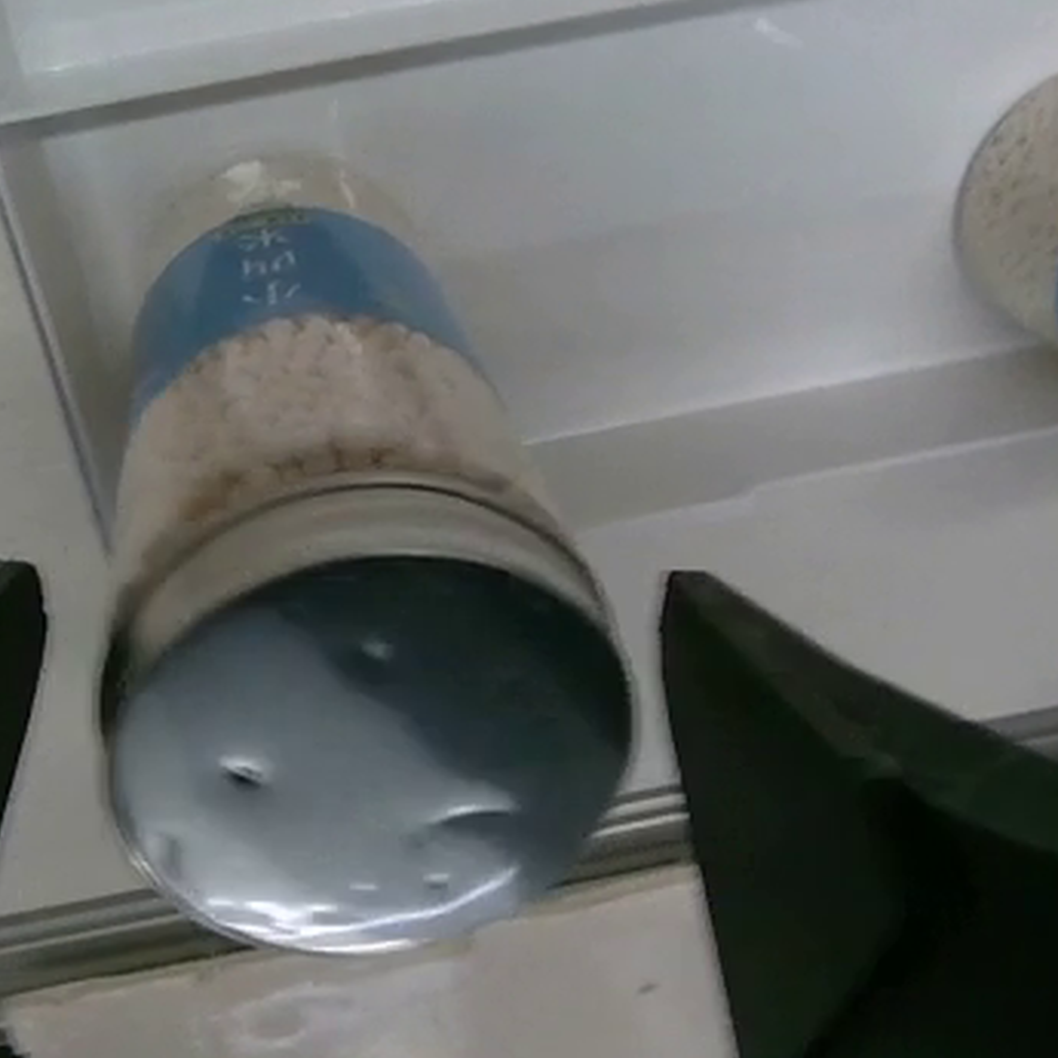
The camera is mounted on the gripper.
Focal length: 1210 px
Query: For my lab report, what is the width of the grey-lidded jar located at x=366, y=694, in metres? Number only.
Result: 0.050
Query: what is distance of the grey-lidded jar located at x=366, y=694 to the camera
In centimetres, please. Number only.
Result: 12.2
